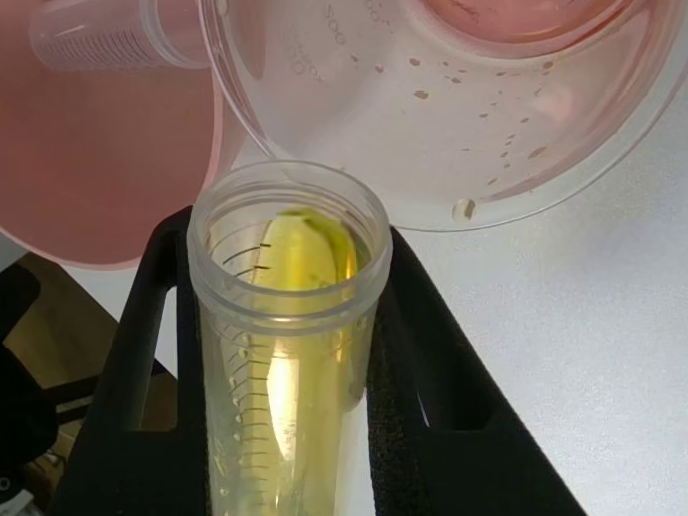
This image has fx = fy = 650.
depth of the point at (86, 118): 25.8 cm
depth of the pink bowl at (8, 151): 24.1 cm
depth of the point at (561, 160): 12.1 cm
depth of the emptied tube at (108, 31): 18.7 cm
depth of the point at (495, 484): 7.4 cm
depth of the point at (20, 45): 24.6 cm
